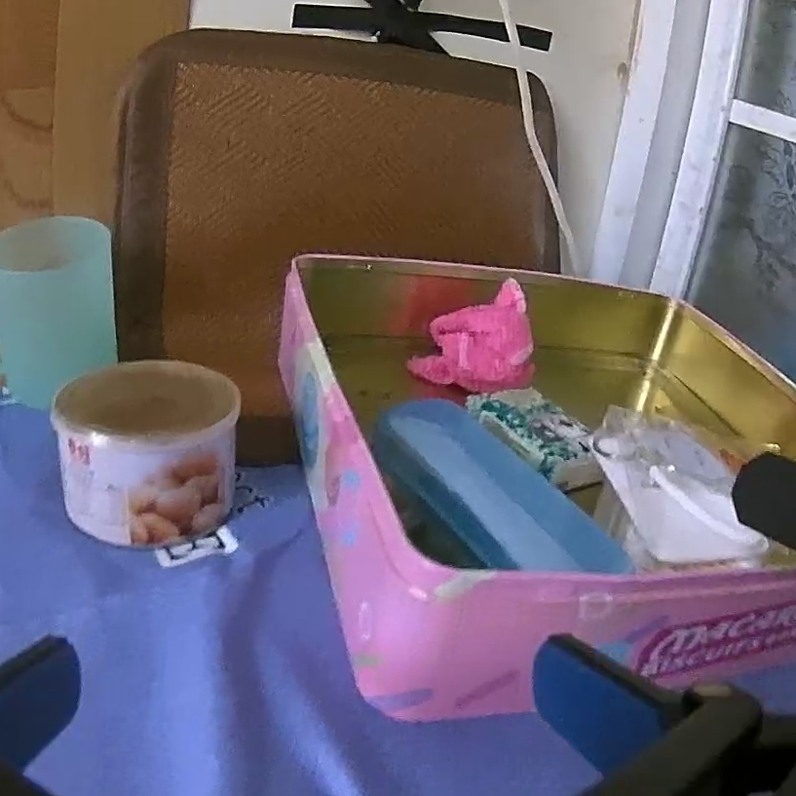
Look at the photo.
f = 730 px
(1) narrower than 10 centimeters, the small can seen at (143, 431)?
Solution: Yes.
(2) Camera-wise, the small green-patterned packet seen at (544, 435) or the small can seen at (143, 431), which is closer?
Solution: That would be the small can.
(3) which of the blue cloth and the blue case does the camera see from farther away
Solution: The blue case sits farther back.
